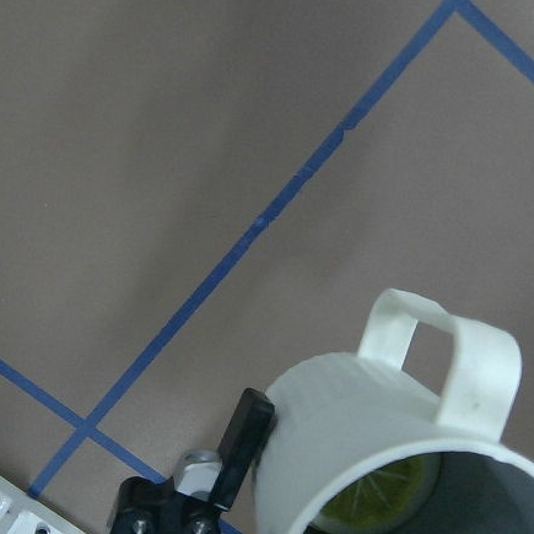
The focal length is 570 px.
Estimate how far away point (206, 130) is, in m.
0.38
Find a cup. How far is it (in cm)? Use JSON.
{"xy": [355, 430], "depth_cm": 16.1}
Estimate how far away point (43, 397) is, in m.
0.43
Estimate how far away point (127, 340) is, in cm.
41.8
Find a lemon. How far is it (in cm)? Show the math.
Location: (379, 508)
Opposite edges: (322, 531), (438, 473)
Size in pixels = √((438 - 322)² + (531 - 473)²) = 130 px
True size ≈ 5.1 cm
Depth = focal length · true size / size in pixels = 570 · 5.1 / 130 = 22.4 cm
